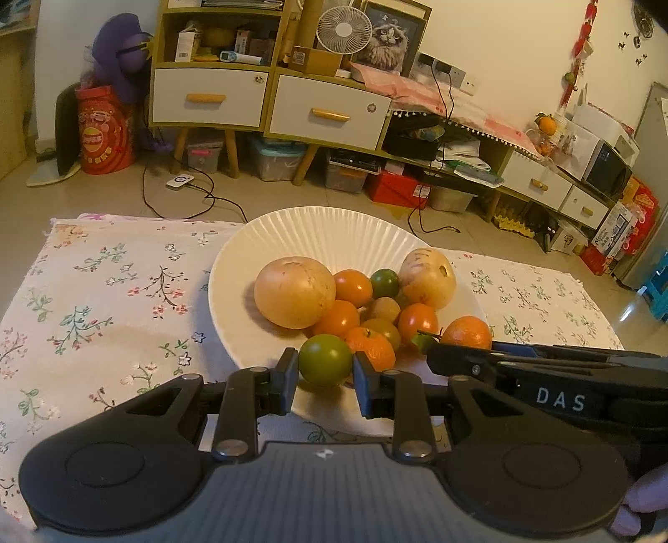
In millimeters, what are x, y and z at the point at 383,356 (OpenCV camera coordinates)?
(34, 41, 176)

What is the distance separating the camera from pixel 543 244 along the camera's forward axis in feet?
4.20

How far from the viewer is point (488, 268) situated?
358 mm

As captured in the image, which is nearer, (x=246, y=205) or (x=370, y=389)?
(x=370, y=389)

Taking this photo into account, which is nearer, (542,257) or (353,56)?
(353,56)

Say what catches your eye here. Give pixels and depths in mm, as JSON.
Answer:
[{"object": "white ribbed plate", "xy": [334, 234], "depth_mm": 277}, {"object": "small green fruit", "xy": [326, 359], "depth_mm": 145}]

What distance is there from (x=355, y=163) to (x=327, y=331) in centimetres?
93.1

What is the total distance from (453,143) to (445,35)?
1.600 feet

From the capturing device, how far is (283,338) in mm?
196

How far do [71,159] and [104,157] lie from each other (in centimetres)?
17.4

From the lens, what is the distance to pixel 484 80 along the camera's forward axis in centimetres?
100.2

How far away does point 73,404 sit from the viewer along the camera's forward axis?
0.14 m

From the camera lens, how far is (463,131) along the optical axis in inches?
38.43

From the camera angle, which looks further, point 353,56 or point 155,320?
point 353,56

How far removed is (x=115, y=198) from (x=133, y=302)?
0.85 meters

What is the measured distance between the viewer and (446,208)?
1.19 m

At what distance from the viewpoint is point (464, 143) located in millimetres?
1015

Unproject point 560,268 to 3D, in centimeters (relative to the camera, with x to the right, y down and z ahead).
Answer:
(114.5, -8.3, 119.1)
